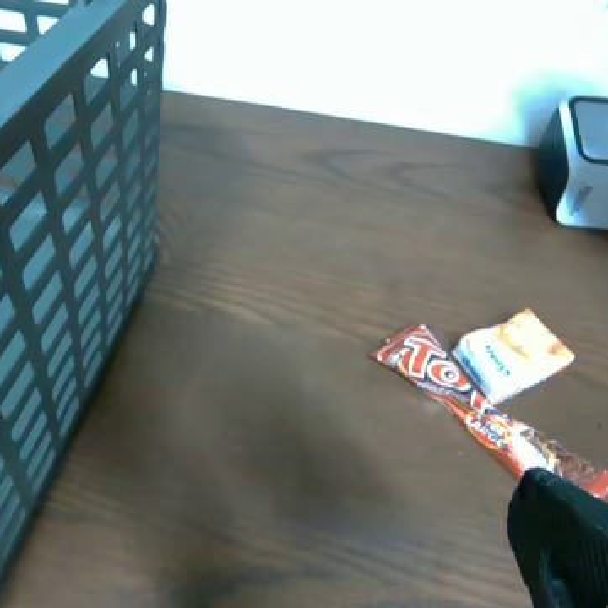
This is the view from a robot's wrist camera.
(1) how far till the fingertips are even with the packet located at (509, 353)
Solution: 27.8 centimeters
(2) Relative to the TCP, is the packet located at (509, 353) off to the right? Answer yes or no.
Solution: yes
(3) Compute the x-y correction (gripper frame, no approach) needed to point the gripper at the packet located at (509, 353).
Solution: 19.6 centimeters to the right; 13.9 centimeters down
